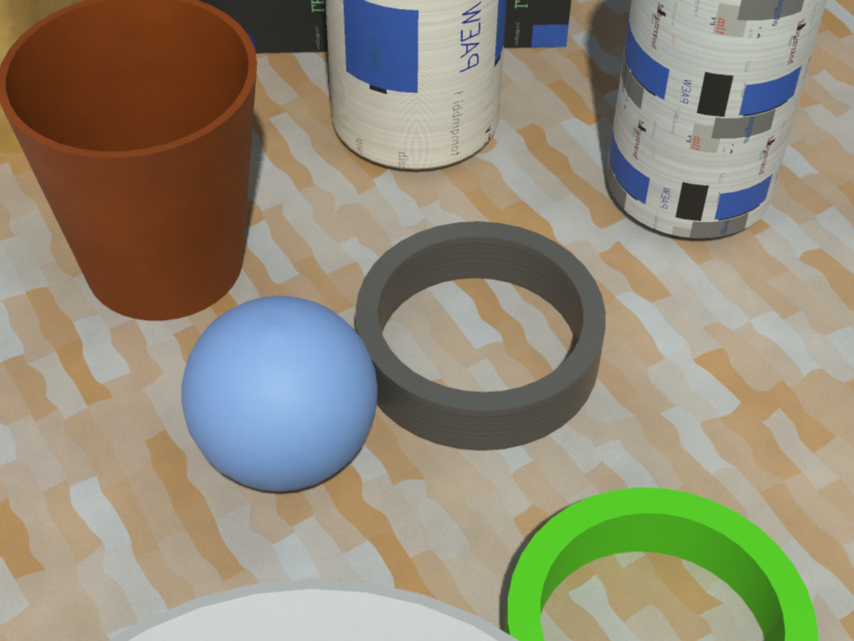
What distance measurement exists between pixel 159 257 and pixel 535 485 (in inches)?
6.25

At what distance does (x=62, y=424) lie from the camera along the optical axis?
20.19 inches

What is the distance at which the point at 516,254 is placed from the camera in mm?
547

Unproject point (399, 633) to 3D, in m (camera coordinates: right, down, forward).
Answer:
(-0.007, 0.083, 0.373)

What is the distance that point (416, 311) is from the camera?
550mm

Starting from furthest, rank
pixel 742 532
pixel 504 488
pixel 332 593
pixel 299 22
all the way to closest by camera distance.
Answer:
1. pixel 299 22
2. pixel 504 488
3. pixel 742 532
4. pixel 332 593

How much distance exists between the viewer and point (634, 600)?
0.468m

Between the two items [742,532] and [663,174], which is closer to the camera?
[742,532]

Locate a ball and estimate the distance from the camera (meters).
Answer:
[279,393], 0.448 meters

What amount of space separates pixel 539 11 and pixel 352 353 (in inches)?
9.62

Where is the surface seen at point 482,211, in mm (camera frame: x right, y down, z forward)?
(23, -45, 587)

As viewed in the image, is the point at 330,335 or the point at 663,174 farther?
the point at 663,174

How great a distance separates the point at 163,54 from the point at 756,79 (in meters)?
0.221

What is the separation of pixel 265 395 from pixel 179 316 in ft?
0.362

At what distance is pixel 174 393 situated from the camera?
52.3 cm

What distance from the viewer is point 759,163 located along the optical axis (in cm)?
54.5

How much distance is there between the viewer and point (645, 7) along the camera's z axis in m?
0.510

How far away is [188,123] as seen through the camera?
1.815 feet
